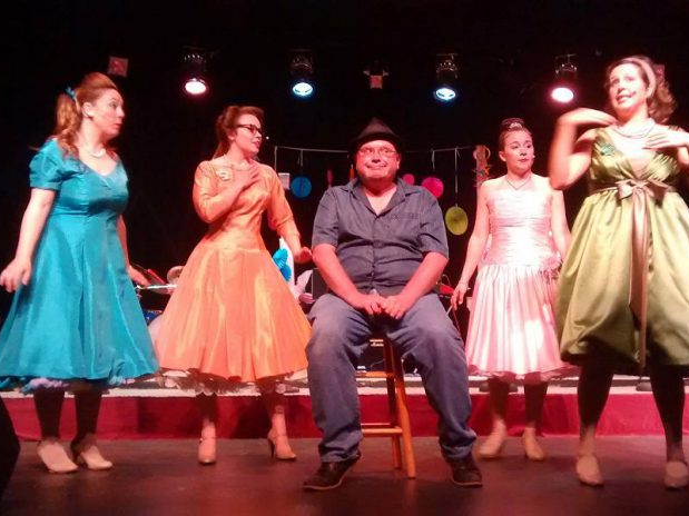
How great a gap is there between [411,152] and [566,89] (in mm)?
2142

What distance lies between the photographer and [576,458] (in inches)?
134

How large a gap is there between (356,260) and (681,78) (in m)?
4.36

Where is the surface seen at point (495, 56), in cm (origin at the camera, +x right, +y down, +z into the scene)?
(138, -184, 731)

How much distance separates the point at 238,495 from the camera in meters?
2.58

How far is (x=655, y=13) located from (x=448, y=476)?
4.40 metres

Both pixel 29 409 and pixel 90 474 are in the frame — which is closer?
pixel 90 474

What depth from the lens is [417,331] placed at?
2839 mm

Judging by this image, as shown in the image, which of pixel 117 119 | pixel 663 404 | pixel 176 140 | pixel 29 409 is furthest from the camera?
pixel 176 140

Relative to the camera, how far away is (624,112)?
2962 mm

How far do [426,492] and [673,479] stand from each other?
83 cm

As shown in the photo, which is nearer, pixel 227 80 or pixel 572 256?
pixel 572 256

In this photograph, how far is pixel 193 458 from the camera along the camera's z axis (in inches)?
137

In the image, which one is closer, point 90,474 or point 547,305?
point 90,474

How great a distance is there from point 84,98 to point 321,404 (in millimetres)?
1639

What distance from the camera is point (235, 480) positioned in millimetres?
2876

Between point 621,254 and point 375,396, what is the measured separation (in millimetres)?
1969

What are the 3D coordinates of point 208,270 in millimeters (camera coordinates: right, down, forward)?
(-579, 55, 3440)

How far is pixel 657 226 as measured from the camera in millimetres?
2785

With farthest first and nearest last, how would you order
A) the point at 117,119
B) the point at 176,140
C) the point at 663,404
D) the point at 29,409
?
1. the point at 176,140
2. the point at 29,409
3. the point at 117,119
4. the point at 663,404

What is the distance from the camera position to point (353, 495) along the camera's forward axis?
2.57 metres

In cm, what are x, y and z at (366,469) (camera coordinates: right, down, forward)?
(9, 83, 315)

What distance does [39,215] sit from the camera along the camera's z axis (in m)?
3.12
